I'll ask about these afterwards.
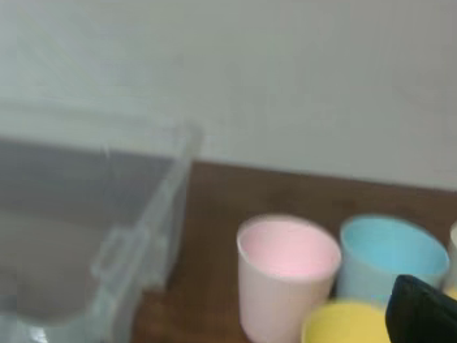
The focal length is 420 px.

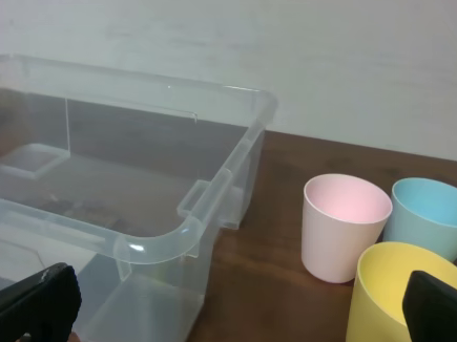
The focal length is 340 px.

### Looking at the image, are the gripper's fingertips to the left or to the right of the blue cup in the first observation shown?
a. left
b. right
a

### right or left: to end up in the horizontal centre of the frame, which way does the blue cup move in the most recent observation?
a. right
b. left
b

